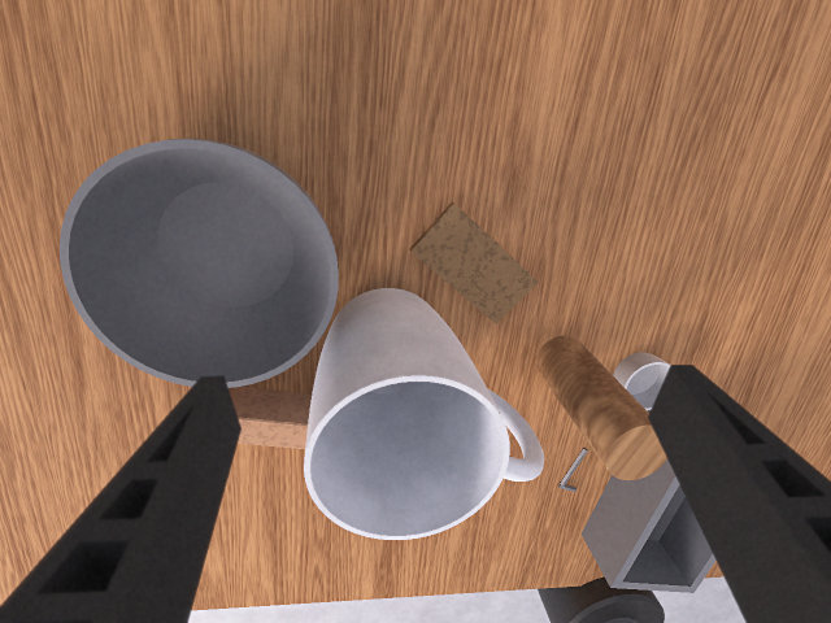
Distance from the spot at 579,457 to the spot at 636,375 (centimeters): 7.0
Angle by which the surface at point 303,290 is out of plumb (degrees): 38
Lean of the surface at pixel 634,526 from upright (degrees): 0
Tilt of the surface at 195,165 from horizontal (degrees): 53
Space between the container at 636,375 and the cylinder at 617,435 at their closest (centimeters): 2.2
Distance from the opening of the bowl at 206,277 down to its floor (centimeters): 4.2
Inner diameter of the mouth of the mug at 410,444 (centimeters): 7.5
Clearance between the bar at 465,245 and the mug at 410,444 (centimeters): 1.6
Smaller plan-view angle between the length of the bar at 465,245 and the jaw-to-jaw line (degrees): 43
